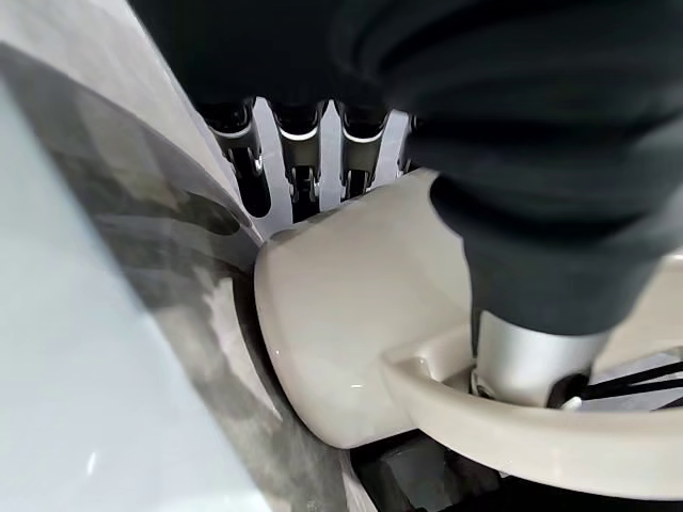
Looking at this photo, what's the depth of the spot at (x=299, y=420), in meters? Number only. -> 0.101
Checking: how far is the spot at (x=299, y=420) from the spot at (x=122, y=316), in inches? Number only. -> 2.5
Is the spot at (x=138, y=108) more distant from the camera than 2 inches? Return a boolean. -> True
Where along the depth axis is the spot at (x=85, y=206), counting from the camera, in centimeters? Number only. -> 5.8
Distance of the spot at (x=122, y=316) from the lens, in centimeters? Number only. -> 5.6
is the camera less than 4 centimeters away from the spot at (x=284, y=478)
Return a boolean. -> False
